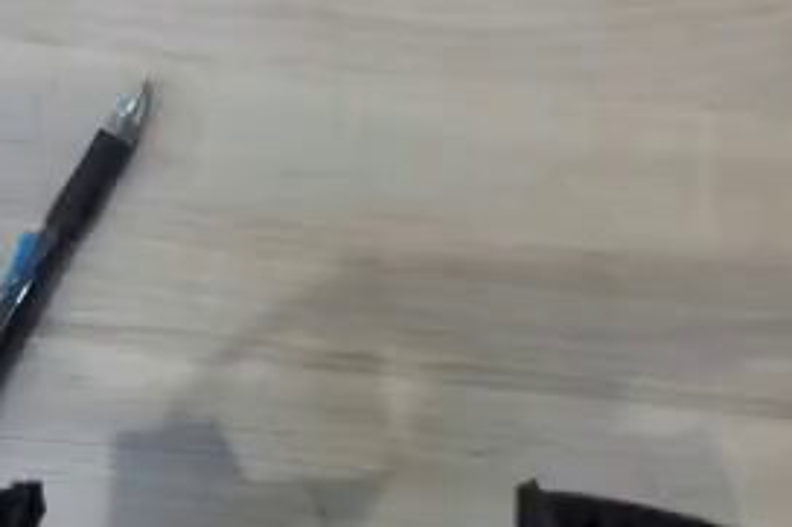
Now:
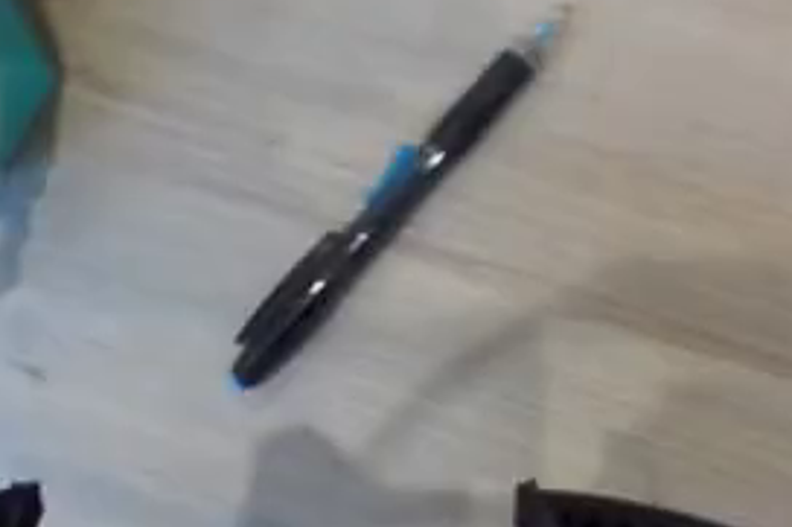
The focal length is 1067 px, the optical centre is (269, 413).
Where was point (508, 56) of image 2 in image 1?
[103, 136]
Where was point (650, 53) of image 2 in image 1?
[231, 114]
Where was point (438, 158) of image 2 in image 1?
[60, 239]
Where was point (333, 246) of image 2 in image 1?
out of view
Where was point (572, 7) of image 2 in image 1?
[151, 83]
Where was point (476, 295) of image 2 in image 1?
[127, 361]
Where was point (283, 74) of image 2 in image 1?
out of view
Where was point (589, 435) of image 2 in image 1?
[259, 468]
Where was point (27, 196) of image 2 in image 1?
out of view
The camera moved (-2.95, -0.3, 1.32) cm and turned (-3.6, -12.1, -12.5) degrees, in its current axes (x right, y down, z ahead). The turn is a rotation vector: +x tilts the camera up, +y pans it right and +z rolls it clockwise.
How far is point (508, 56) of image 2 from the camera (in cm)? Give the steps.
Match in image 1: (103, 136)
Lens distortion: small
Corrected for the turn = (103, 136) rotated by (3.6, 12.1, 12.5) degrees = (399, 60)
Parallax in x = 399 − 508 = -109 px
Pixels from centre = 399 − 269 = 130 px
Depth = (focal length × move right − pixels from centre × move ahead) ÷ parallax = (1067 × (-2.95) − 130 × 1.32) ÷ (-109) = (-3147.65 − 171.6) ÷ (-109) = -3319.25 ÷ (-109) = 30.5 cm
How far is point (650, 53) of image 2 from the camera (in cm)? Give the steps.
Match in image 1: (231, 114)
Lens distortion: small
Corrected for the turn = (231, 114) rotated by (3.6, 12.1, 12.5) degrees = (535, 57)
Parallax in x = 535 − 650 = -115 px
Pixels from centre = 535 − 269 = 266 px
Depth = (focal length × move right − pixels from centre × move ahead) ÷ parallax = (1067 × (-2.95) − 266 × 1.32) ÷ (-115) = (-3147.65 − 351.12) ÷ (-115) = -3498.77 ÷ (-115) = 30.4 cm
